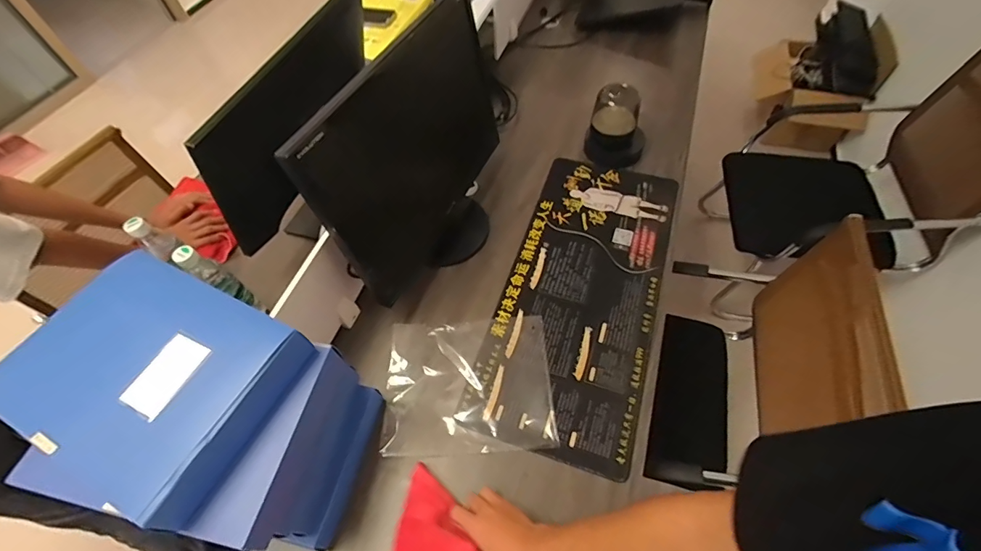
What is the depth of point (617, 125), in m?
0.947
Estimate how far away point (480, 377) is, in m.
0.757
